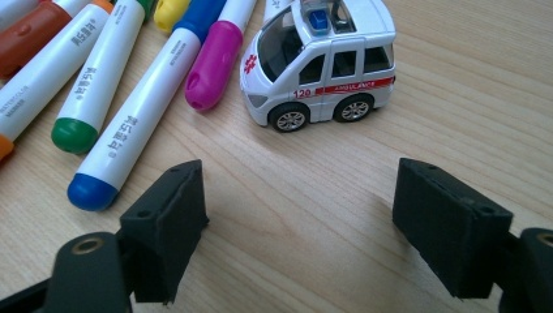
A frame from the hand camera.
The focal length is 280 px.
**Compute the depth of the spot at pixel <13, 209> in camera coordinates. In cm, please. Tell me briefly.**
The spot at pixel <13, 209> sits 10.6 cm from the camera.

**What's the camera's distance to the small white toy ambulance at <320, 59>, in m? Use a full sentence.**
The camera sees the small white toy ambulance at <320, 59> at a depth of 0.101 m.

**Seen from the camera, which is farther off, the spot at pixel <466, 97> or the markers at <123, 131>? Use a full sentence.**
As for the spot at pixel <466, 97> and the markers at <123, 131>, the farther away is the spot at pixel <466, 97>.

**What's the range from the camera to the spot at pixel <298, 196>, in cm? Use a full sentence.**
The spot at pixel <298, 196> appears at a camera distance of 10.9 cm.

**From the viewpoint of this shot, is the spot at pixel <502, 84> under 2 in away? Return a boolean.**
False

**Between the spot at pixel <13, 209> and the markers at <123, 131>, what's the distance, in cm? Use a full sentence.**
The markers at <123, 131> lies at a distance from the spot at pixel <13, 209> of about 5.0 cm.

